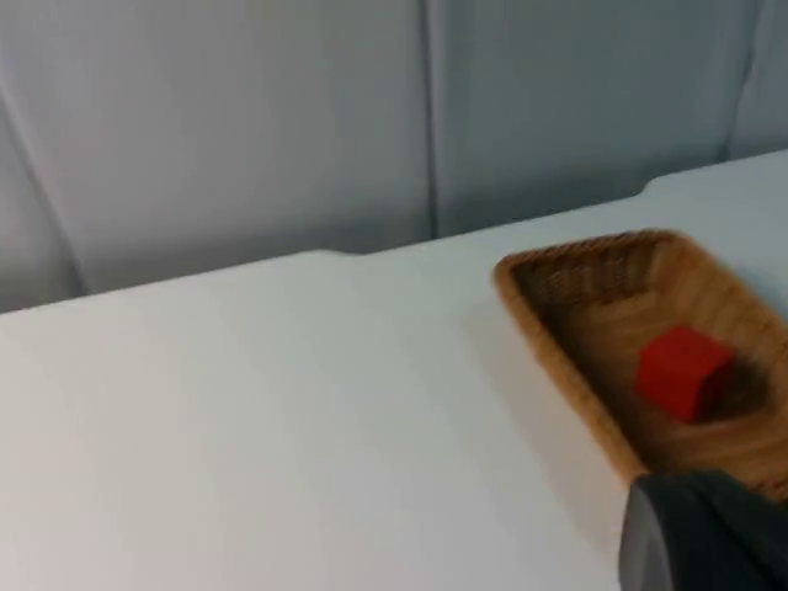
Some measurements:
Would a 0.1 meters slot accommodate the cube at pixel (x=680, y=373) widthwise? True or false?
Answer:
True
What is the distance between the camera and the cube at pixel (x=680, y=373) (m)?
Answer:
0.579
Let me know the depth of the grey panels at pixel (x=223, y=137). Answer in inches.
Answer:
30.5
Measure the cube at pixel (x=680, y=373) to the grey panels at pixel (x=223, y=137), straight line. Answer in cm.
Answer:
49.3
